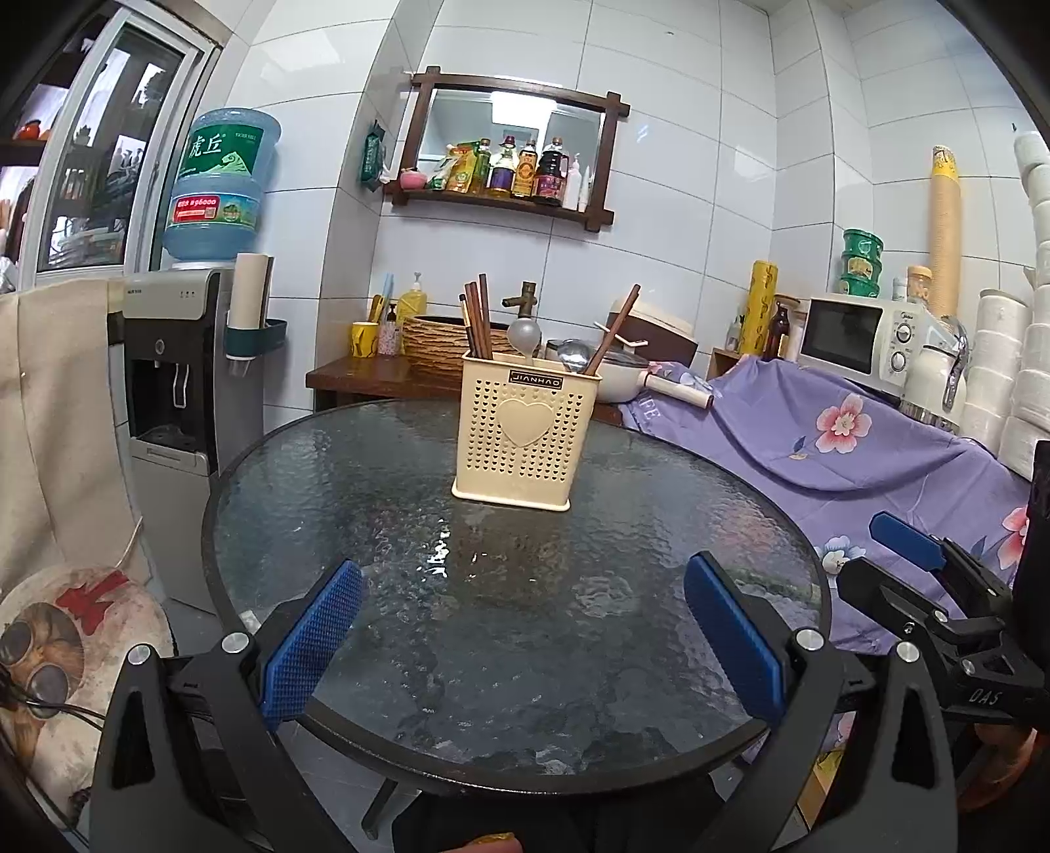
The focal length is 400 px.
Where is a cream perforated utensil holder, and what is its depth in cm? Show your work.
Position in the image: (523, 416)
Endpoints: (459, 422), (583, 439)
Size in pixels = sqrt((583 - 459)^2 + (439 - 422)^2) = 125 px
Actual size: about 13.1 cm
Depth = focal length * actual size / size in pixels = 400 * 13.1 / 125 = 41.9 cm
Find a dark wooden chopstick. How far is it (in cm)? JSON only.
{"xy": [632, 297], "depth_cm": 43.1}
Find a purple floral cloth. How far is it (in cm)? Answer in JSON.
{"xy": [833, 454], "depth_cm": 72.4}
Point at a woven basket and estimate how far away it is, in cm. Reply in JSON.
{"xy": [435, 342], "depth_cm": 93.8}
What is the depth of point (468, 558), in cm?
34.2
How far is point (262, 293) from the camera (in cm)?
69.0
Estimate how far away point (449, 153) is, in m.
1.07
